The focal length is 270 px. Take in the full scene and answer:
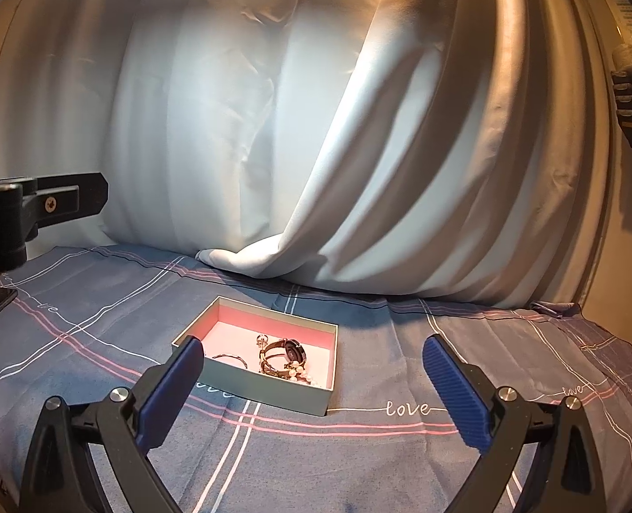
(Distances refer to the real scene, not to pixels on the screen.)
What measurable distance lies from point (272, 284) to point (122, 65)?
616mm

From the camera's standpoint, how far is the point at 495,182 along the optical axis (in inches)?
17.84

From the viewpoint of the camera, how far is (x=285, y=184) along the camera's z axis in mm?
511

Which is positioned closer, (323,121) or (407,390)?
(407,390)

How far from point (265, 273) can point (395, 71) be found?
461mm

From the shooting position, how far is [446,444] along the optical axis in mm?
240

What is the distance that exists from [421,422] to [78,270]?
0.748 metres

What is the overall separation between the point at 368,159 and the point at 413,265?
0.242 meters

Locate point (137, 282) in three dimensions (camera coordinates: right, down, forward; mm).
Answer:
(-389, 56, 501)

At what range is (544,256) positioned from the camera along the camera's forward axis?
0.583m

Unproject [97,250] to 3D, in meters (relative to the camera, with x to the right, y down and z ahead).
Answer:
(-0.628, -0.019, 0.600)

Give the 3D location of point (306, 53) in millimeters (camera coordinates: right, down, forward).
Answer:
(-16, -361, 387)

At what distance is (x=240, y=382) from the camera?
28.8 centimetres

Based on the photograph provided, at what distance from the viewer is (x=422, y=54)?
1.024 ft

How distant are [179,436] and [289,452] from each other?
11.6 centimetres

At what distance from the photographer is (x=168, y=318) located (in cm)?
41.2

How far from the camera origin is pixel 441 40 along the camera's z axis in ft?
0.981

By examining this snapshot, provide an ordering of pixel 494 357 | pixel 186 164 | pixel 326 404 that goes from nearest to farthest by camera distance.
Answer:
1. pixel 326 404
2. pixel 494 357
3. pixel 186 164

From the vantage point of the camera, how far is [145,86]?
399mm

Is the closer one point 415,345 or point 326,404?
point 326,404

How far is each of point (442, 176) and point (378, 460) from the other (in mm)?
466

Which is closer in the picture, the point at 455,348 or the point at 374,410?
the point at 374,410

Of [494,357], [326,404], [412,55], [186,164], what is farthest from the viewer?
[186,164]
